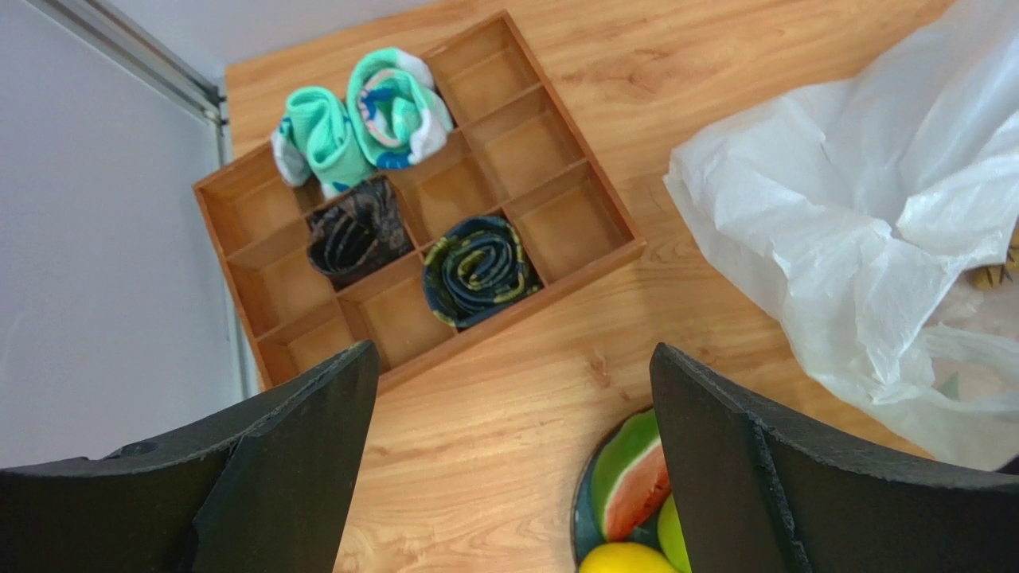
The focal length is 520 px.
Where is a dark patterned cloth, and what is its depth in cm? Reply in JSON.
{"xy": [479, 273], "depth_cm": 43.7}
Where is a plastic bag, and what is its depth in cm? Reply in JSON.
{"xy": [854, 237], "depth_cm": 30.0}
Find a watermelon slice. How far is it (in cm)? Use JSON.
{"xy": [631, 488], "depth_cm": 38.1}
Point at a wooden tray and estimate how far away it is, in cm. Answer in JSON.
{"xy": [514, 169], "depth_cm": 49.8}
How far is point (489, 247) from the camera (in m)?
0.44
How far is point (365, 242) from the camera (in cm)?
46.3
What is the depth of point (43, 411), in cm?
36.1
